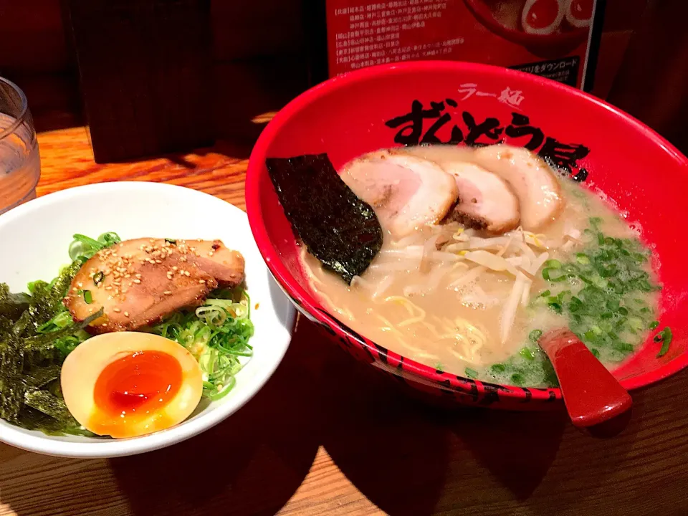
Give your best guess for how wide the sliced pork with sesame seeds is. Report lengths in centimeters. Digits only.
3.8
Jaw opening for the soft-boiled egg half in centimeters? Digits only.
4.4
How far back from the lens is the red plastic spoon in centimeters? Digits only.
29.2
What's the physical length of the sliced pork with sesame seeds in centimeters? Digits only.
8.4
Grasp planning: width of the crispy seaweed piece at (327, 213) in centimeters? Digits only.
3.2
